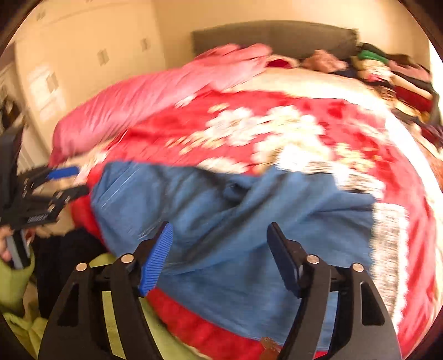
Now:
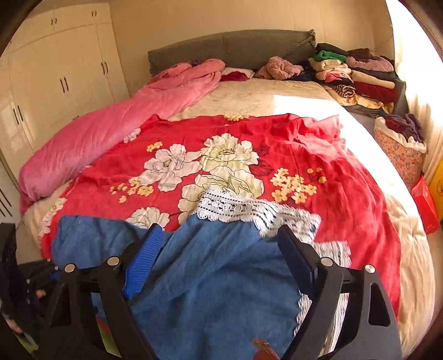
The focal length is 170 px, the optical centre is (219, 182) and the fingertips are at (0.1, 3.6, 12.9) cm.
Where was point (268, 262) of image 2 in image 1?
[346, 211]
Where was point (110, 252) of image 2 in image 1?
[175, 198]
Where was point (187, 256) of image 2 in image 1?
[277, 198]
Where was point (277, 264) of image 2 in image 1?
[353, 213]
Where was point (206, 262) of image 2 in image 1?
[296, 205]
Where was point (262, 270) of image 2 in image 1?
[344, 218]
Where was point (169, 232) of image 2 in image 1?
[251, 177]
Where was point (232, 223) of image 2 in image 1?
[314, 175]
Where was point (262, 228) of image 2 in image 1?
[340, 182]
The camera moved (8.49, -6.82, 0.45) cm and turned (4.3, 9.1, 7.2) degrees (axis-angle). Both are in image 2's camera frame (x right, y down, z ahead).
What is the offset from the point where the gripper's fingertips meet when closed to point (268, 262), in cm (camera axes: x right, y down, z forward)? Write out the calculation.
Match in image 1: (346, 211)
Lens distortion: too large to triangulate
Depth ≈ 19.5 cm
Right of the camera ≈ 6.2 cm
Down from the camera ≈ 10.3 cm
Offset = (right, down, depth) - fingertips = (6.2, 10.3, 19.5) - (0.1, 3.6, 12.9) = (6.1, 6.7, 6.6) cm
Between the fingers? no
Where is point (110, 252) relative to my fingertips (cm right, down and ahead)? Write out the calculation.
Match in image 1: (175, 198)
Lens distortion: too large to triangulate
Depth ≈ 22.5 cm
Right of the camera ≈ -18.4 cm
Down from the camera ≈ 11.9 cm
Offset = (right, down, depth) - fingertips = (-18.4, 11.9, 22.5) - (0.1, 3.6, 12.9) = (-18.5, 8.3, 9.6) cm
Between the fingers? no
